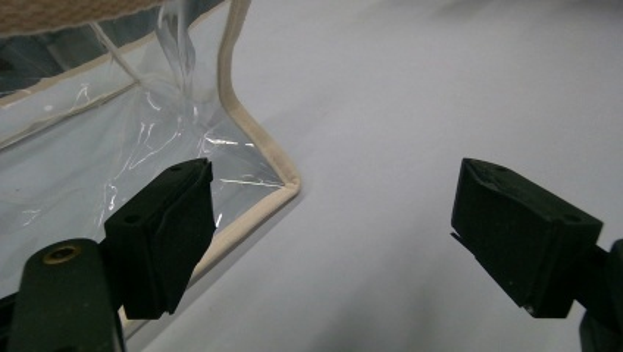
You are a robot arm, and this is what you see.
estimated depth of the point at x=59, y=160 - 25 cm
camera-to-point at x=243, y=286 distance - 15 cm
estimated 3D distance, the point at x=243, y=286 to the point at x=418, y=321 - 8 cm
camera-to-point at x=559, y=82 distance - 24 cm
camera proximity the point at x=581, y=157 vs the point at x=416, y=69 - the point at x=581, y=157
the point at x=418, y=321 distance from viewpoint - 13 cm
